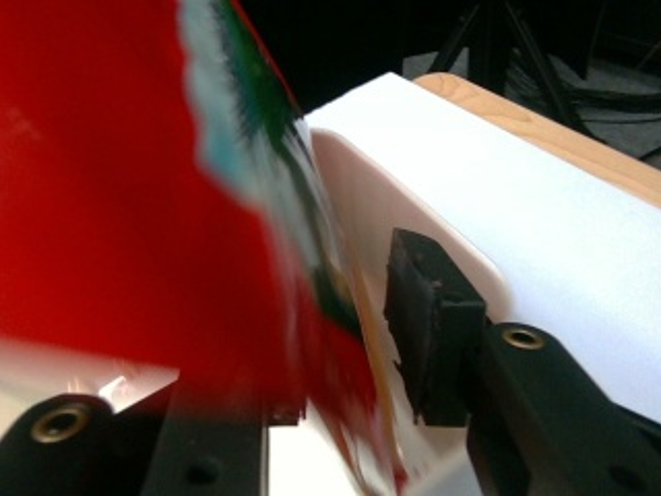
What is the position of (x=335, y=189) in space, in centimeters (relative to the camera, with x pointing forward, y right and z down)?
(21.8, 0.2, -2.8)

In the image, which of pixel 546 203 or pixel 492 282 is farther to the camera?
pixel 546 203

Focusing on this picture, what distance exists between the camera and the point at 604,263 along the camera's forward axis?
0.24m

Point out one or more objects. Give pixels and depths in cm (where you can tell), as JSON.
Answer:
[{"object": "red packet", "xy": [75, 187]}, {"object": "tray wall", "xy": [356, 187], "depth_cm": 19.9}]

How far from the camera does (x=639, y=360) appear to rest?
0.20 metres

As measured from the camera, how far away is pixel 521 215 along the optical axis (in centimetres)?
27.1

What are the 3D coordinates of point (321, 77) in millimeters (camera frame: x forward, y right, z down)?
(1136, -25, -432)

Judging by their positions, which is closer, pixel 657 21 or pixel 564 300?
pixel 564 300

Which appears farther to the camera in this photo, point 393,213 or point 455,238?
point 393,213

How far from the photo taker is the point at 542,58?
119.8 cm

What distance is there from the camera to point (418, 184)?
304 mm

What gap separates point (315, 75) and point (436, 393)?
1.14m

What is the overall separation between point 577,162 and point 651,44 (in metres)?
1.10

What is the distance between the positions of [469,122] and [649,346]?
193 millimetres

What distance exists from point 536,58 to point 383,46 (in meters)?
0.40

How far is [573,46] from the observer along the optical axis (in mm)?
1171

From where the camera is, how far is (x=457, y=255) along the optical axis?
15.0cm

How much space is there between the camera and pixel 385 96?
1.254 ft
